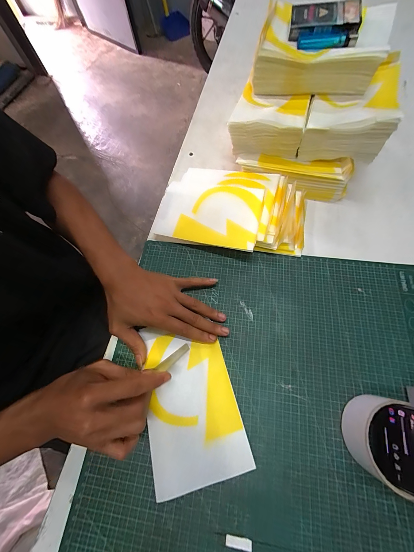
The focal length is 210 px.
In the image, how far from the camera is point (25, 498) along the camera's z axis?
774 mm

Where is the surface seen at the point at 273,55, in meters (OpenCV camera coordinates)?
(0.102, -0.338, 0.321)

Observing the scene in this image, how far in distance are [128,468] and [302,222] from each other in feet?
1.399

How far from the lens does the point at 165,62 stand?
6.615 ft

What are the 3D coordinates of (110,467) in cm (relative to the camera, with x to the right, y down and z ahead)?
(-11.8, 23.3, 25.7)

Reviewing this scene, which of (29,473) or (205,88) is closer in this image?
(205,88)

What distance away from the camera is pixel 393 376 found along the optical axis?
28.1 centimetres

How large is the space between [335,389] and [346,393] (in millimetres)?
13

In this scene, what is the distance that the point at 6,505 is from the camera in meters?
0.774

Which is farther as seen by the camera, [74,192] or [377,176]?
[377,176]

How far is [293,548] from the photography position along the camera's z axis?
0.742 feet

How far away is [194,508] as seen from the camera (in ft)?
0.789

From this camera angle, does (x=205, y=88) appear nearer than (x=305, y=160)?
No

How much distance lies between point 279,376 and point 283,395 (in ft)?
0.076

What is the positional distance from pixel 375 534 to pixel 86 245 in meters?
0.490

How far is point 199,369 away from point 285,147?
0.384 metres

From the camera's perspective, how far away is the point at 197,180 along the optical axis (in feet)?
1.269

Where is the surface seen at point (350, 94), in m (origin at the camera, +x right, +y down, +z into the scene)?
(0.236, -0.298, 0.346)

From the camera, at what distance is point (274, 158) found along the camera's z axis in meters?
0.383

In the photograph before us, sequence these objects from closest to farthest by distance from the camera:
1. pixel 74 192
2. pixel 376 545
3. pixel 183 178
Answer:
pixel 376 545, pixel 74 192, pixel 183 178

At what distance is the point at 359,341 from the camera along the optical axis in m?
0.300

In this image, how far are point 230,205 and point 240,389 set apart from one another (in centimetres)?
28.1

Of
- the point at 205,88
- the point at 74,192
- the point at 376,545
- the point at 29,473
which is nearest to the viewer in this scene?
the point at 376,545
